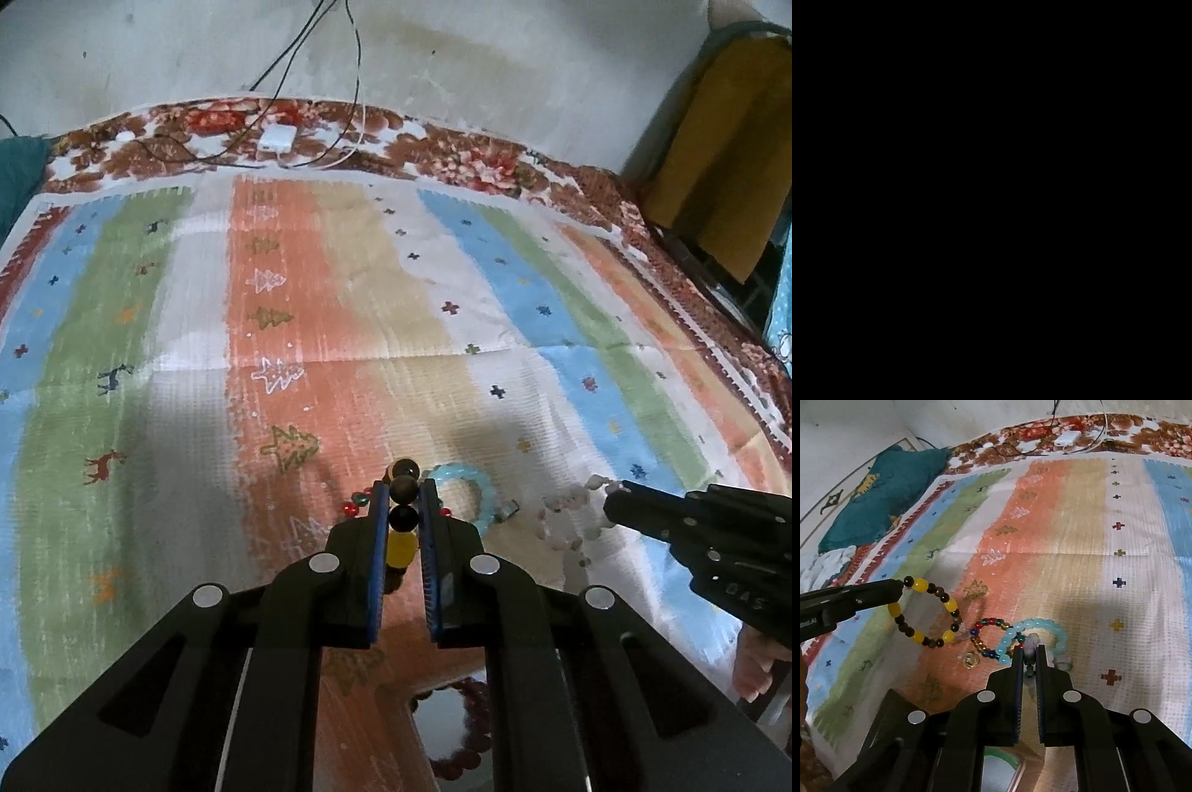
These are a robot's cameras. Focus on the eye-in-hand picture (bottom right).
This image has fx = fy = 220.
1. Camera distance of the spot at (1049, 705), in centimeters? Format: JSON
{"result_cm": 7.4}
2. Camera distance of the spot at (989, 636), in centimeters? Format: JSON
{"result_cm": 26.3}
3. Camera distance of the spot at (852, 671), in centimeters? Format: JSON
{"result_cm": 31.1}
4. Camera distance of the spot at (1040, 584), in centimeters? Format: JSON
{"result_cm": 28.5}
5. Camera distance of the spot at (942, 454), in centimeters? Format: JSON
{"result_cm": 85.3}
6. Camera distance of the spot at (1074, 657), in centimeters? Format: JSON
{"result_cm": 20.8}
